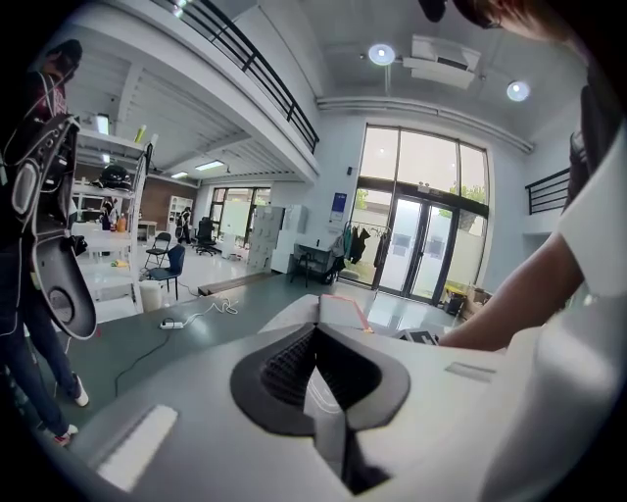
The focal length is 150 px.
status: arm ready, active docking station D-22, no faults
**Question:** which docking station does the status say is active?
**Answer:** the active docking station is D-22.

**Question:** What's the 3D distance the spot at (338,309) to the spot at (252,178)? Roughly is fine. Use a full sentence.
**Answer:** In the real scene, the spot at (338,309) and the spot at (252,178) are separated by 16 ft, point to point.

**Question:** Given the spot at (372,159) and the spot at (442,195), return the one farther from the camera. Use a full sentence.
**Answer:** Between the spot at (372,159) and the spot at (442,195), the object deeper in the scene is the spot at (372,159).

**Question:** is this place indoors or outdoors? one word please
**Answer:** indoors

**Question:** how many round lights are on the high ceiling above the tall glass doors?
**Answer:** there are two round lights up there.

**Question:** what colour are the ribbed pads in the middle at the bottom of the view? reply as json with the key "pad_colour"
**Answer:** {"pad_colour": "black"}

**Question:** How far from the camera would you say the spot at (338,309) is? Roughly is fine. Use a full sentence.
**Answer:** The camera is separated from the spot at (338,309) by 2 ft.

